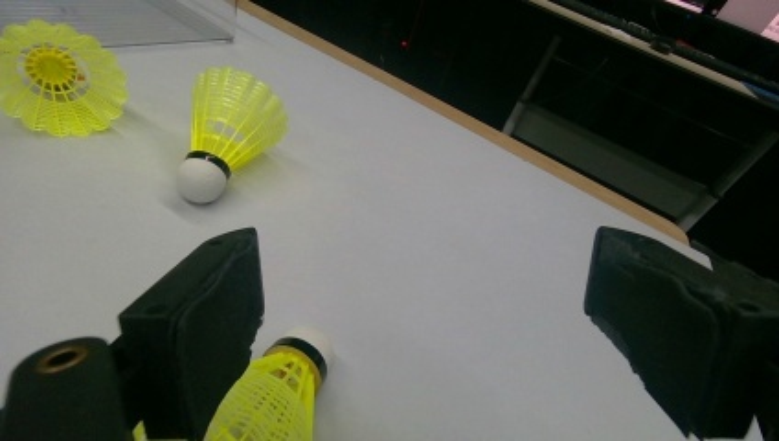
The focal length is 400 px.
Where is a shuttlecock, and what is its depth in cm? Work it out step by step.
Pixel: (239, 114)
Edges: (226, 182), (246, 72)
Apparent span = sqrt((246 - 226)^2 + (182 - 72)^2) = 112 px
Physical span ≈ 7.2 cm
Depth = focal length * physical span / apparent span = 400 * 7.2 / 112 = 25.7 cm
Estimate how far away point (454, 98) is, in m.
1.770
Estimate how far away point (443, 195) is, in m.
0.328
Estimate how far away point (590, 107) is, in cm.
157.4
